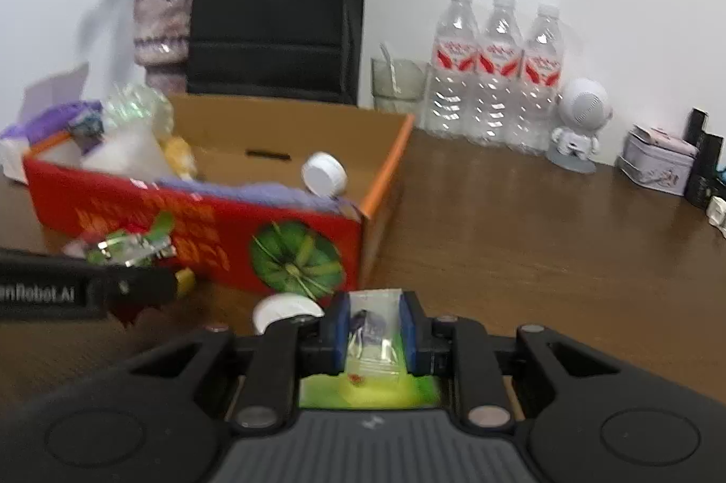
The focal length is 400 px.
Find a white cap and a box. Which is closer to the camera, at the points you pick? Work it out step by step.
White cap: pixel (324, 175), depth ≈ 35.9 cm
Box: pixel (655, 167), depth ≈ 48.6 cm
Comparison: 35.9 < 48.6
Answer: white cap
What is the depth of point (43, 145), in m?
0.279
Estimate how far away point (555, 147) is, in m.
0.557
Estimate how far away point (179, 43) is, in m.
0.554
